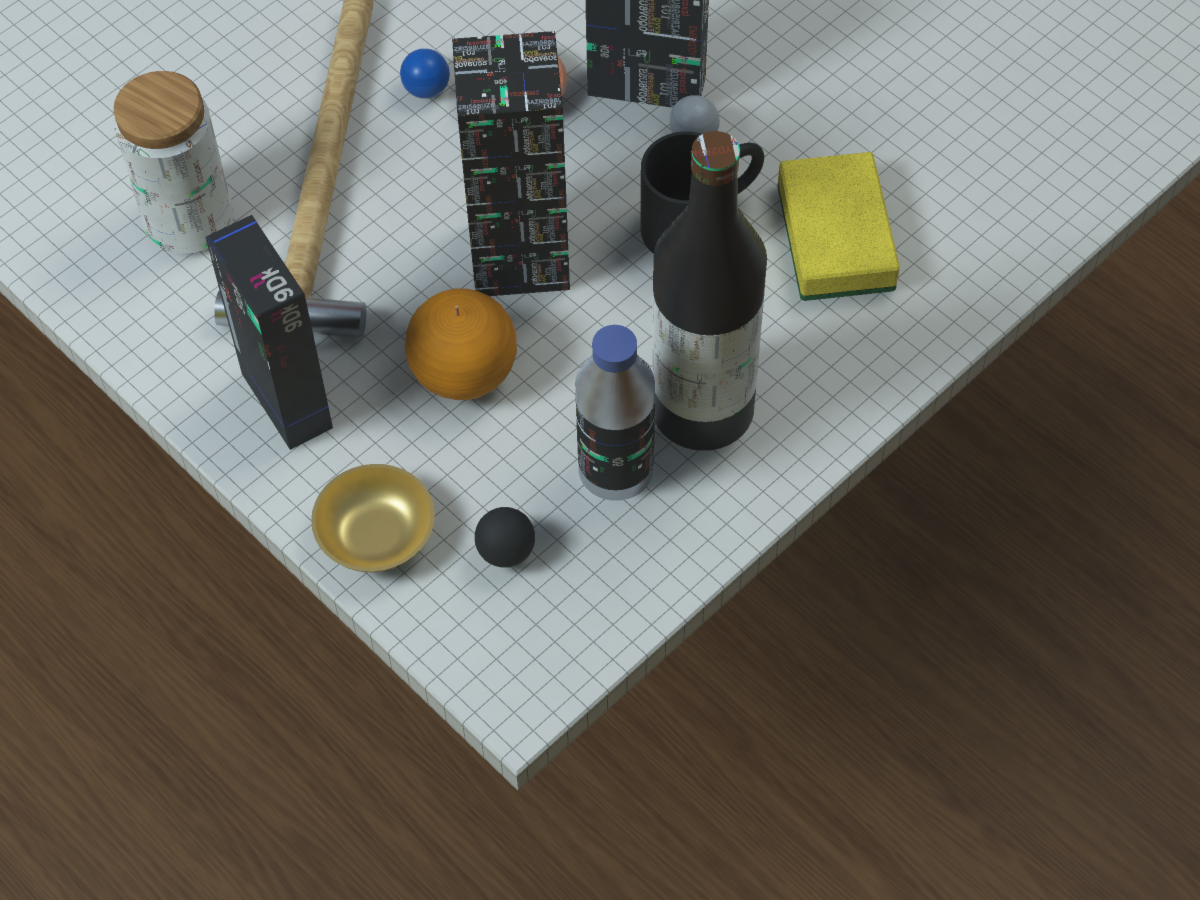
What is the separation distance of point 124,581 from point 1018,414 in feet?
3.252

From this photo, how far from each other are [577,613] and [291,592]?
887 mm

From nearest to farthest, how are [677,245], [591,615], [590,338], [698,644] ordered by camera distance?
1. [677,245]
2. [591,615]
3. [590,338]
4. [698,644]

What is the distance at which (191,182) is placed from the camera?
1691 mm

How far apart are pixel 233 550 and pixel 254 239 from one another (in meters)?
0.949

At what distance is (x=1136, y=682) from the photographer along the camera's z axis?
236.5cm

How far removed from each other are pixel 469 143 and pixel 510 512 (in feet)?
0.844

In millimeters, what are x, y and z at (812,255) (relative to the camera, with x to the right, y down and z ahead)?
(160, -146, 1721)

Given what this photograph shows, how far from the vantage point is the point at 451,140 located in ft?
5.971

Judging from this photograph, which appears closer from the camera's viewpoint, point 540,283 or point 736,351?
point 736,351

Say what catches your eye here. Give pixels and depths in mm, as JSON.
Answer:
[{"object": "box", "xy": [270, 330], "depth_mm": 1545}, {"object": "sponge", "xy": [837, 226], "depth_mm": 1734}]

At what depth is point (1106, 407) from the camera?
2538mm

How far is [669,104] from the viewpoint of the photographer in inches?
72.08

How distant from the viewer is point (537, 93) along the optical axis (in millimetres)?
1565

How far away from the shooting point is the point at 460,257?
1.761 metres

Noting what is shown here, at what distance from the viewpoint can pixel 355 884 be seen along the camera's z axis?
2.262 m

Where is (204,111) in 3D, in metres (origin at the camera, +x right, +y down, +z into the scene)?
(-0.289, -0.248, 1.676)
